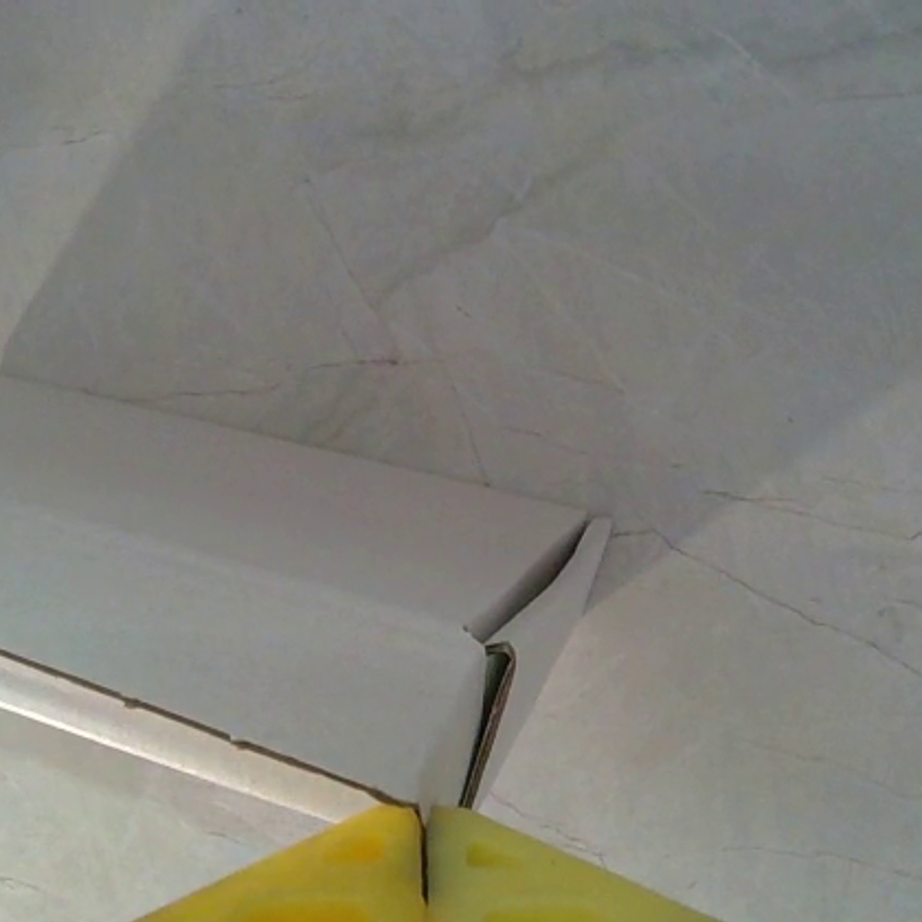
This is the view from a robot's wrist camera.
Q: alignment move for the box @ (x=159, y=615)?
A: Left: 36 millimetres; up: 9 millimetres.
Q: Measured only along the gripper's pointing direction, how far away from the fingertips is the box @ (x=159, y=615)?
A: 33 millimetres.
